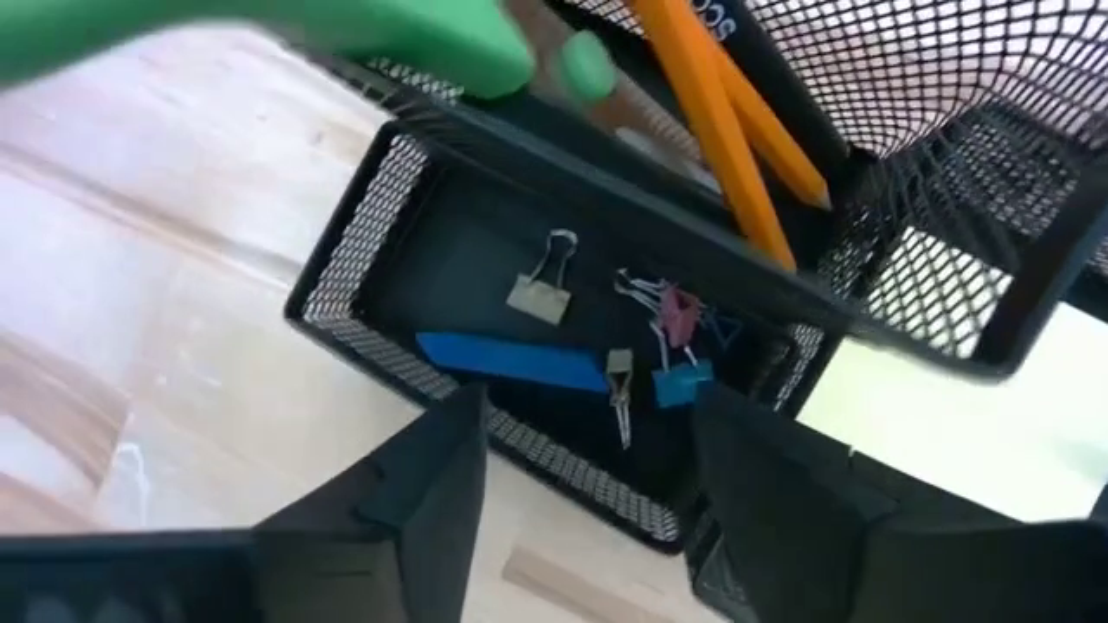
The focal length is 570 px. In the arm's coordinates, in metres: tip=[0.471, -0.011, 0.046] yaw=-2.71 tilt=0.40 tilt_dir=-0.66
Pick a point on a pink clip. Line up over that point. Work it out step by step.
Pink clip: pixel (679, 312)
Where the gripper would land: (620, 381)
Offset right in the image ≈ 0.015 m
Offset up in the image ≈ 0.017 m
Image right, in the arm's axes = (cos(yaw), sin(yaw)) = (cos(-2.71), sin(-2.71)) = (-0.908, -0.418)
Image up, in the arm's axes = (-sin(yaw), cos(yaw)) = (0.418, -0.908)
Move = offset right × image right + offset up × image up = 0.015 × (-0.908, -0.418) + 0.017 × (0.418, -0.908) = (-0.007, -0.022) m
Target = tip + move = (0.471, -0.011) + (-0.007, -0.022) = (0.464, -0.033) m
Length of the move = √((-0.007)² + (-0.022)²) = 0.023 m
Lined up already (within 0.02 m)? 0.023 ≥ 0.02, so no
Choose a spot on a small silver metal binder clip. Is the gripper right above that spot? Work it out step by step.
Small silver metal binder clip: pixel (541, 300)
Where the gripper would land: (620, 381)
Offset right in the image ≈ -0.021 m
Offset up in the image ≈ 0.021 m
Image right, in the arm's axes = (cos(yaw), sin(yaw)) = (cos(-2.71), sin(-2.71)) = (-0.908, -0.418)
Image up, in the arm's axes = (-sin(yaw), cos(yaw)) = (0.418, -0.908)
Move = offset right × image right + offset up × image up = -0.021 × (-0.908, -0.418) + 0.021 × (0.418, -0.908) = (0.028, -0.010) m
Target = tip + move = (0.471, -0.011) + (0.028, -0.010) = (0.499, -0.021) m
Length of the move = √(0.028² + (-0.010)²) = 0.030 m
Lined up (within 0.02 m)? 0.030 ≥ 0.02, so no
